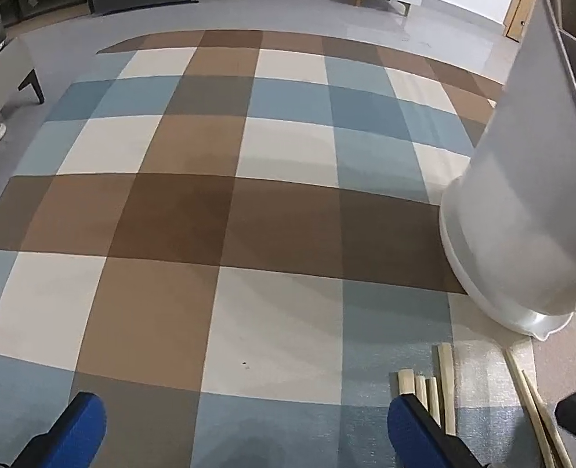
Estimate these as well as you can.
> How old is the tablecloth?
Can't tell from the photo
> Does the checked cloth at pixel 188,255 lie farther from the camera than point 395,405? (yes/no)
Yes
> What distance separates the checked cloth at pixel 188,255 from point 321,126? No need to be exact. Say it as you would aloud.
One hundred forty millimetres
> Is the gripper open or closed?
The gripper is open, with its two fingers wide apart.
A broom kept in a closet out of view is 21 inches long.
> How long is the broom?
The broom is 21 inches long.
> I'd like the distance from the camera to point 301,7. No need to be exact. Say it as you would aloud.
One thousand three hundred seventy-three millimetres
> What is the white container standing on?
A checked tablecloth
